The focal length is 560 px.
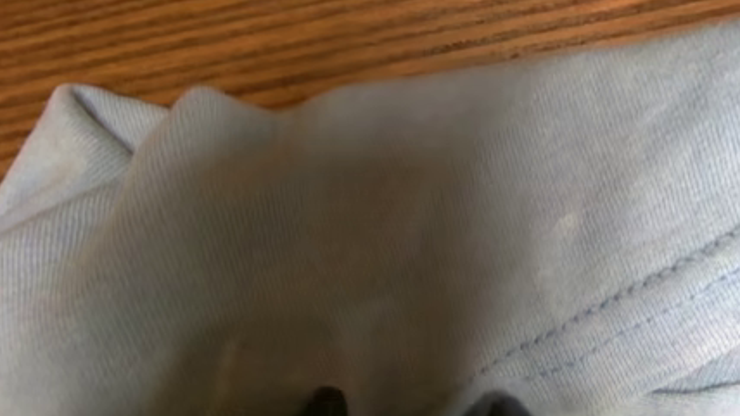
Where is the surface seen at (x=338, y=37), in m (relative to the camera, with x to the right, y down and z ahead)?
(-0.006, -0.032, 0.108)

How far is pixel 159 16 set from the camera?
0.369 feet

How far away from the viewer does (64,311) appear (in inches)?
3.84

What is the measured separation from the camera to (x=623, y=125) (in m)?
0.089

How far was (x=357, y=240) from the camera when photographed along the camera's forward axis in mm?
97

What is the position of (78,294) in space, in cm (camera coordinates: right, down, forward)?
(-4.8, 1.4, 9.8)

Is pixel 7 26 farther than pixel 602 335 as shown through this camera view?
Yes

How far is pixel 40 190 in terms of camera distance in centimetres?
10.6

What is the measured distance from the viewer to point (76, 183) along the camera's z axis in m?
0.104

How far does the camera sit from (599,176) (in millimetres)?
89

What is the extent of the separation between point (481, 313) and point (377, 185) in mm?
28

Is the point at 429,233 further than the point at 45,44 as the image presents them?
No

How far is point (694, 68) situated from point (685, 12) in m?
0.021

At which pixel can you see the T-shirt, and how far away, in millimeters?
[559,235], 90 millimeters

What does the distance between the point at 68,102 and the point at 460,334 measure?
3.26 inches

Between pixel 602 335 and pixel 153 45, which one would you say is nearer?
pixel 602 335

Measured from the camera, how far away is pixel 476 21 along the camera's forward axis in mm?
106
